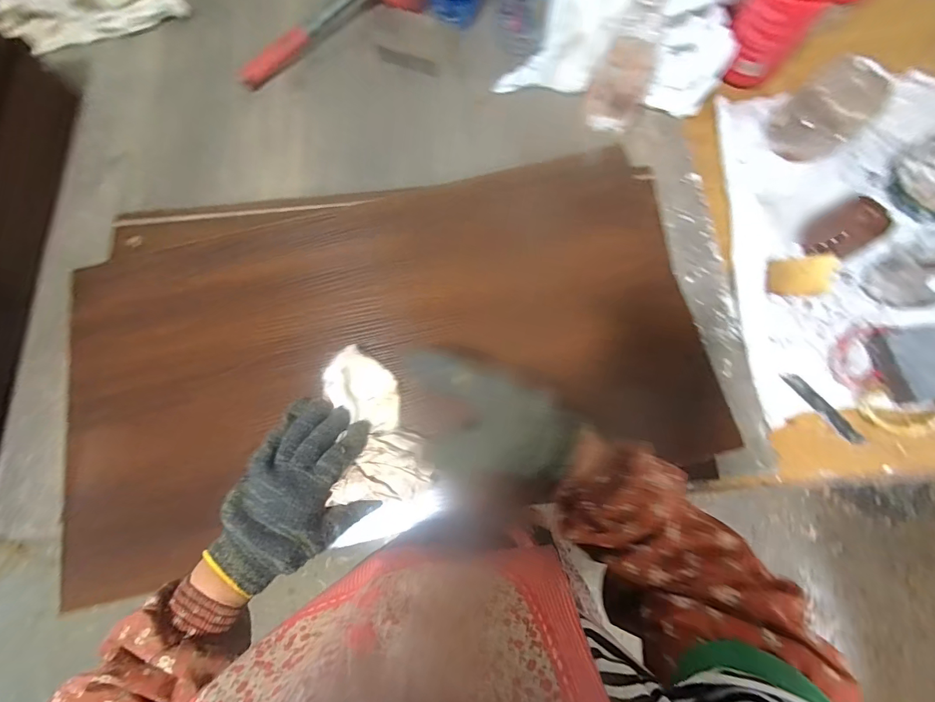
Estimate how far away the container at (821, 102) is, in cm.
47.9
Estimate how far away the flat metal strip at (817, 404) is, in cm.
43.3
